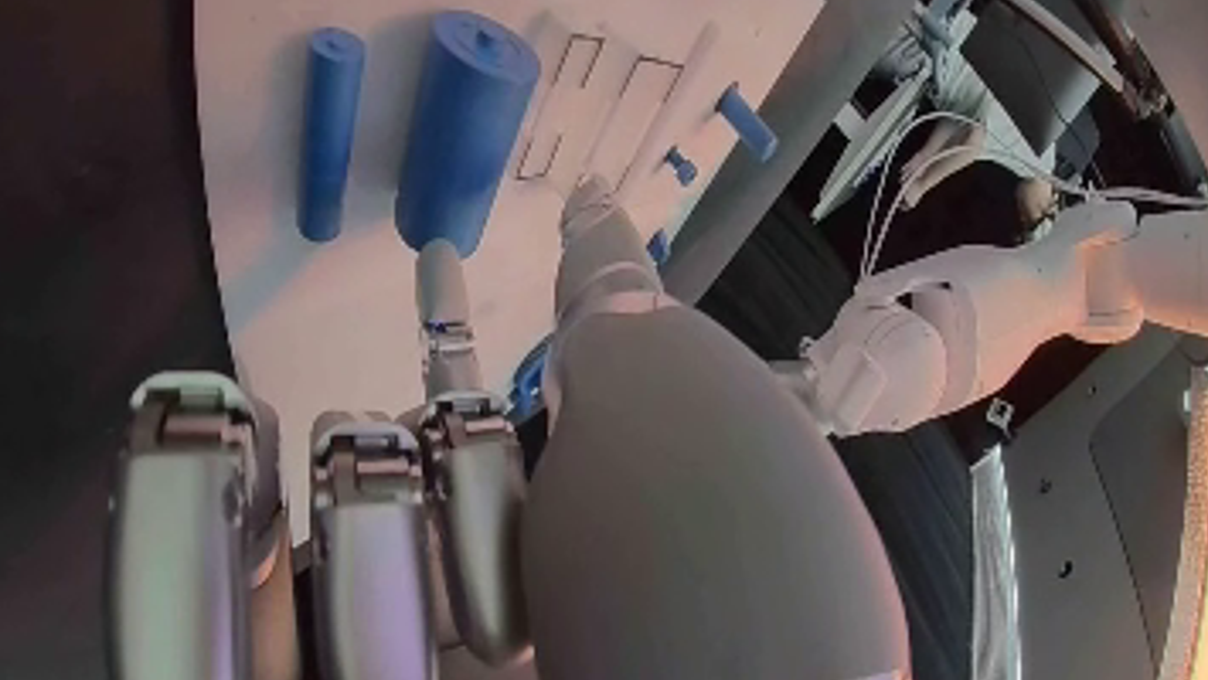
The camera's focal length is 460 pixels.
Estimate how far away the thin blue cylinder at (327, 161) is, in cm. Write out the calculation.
True size: about 5.1 cm
Edges: (321, 243), (337, 29)
Apparent size = sqrt((337 - 321)^2 + (243 - 29)^2) = 215 px
Depth = focal length * true size / apparent size = 460 * 5.1 / 215 = 10.9 cm
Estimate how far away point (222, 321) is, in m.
0.142
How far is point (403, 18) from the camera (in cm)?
11.1
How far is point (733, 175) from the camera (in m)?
0.434
